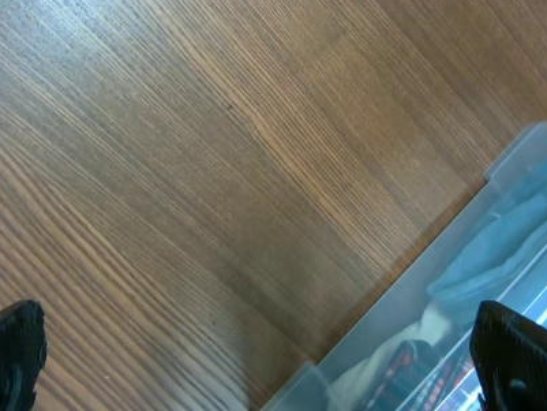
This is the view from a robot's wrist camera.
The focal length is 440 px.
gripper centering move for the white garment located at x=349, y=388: 2 inches right; 8 inches down
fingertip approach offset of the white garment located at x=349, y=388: 6 inches
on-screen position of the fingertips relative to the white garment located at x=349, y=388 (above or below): above
